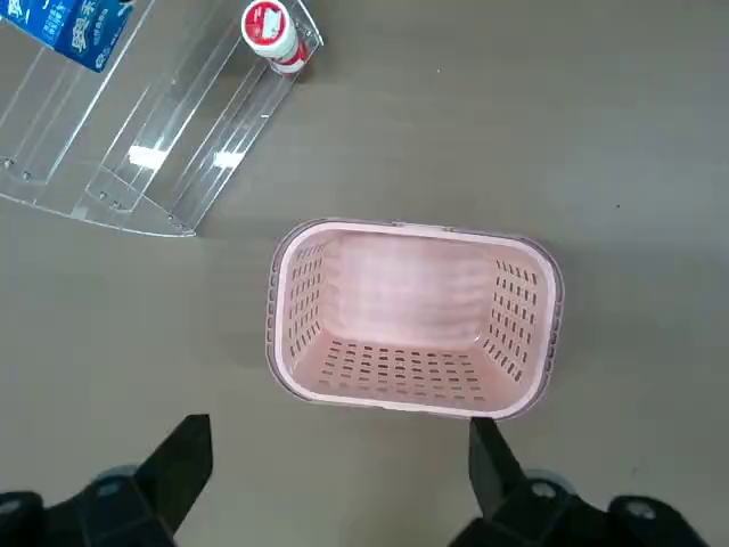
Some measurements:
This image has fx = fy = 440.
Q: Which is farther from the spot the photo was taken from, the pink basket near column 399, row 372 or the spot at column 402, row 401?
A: the pink basket near column 399, row 372
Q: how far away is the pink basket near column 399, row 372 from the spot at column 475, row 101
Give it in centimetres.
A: 36.8 cm
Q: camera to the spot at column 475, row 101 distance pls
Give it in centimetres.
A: 58.3 cm
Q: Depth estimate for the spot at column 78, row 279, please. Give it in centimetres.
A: 64.5 cm
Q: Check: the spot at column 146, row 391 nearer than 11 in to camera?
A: no
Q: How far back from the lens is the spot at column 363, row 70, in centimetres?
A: 58.3 cm
